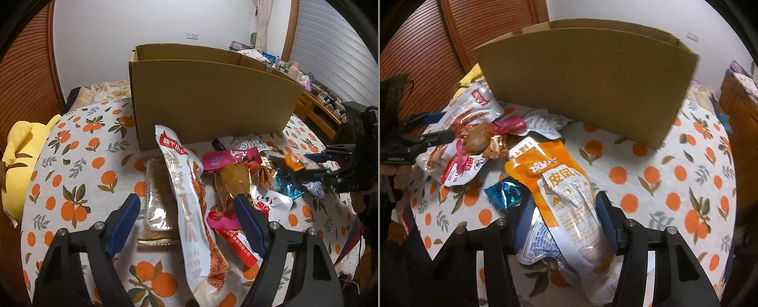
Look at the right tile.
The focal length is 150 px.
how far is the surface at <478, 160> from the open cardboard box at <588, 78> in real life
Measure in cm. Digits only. 15.6
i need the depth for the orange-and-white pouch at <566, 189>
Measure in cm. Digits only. 11.4
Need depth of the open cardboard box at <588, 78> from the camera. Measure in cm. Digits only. 12.9
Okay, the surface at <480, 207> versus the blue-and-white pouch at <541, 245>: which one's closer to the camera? blue-and-white pouch at <541, 245>
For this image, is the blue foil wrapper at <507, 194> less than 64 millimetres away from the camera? No.
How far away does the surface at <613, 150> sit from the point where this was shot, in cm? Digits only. 16.3
